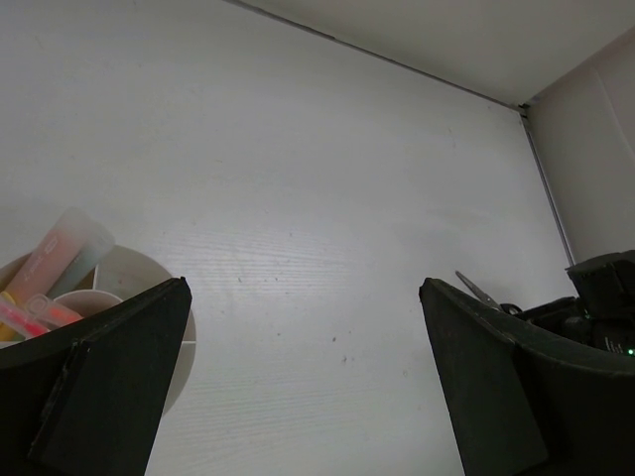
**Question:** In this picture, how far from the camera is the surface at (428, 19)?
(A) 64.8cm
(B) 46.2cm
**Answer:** A

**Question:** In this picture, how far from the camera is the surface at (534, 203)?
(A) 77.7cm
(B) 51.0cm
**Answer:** A

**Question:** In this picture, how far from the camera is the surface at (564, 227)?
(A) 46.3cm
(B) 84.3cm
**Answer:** B

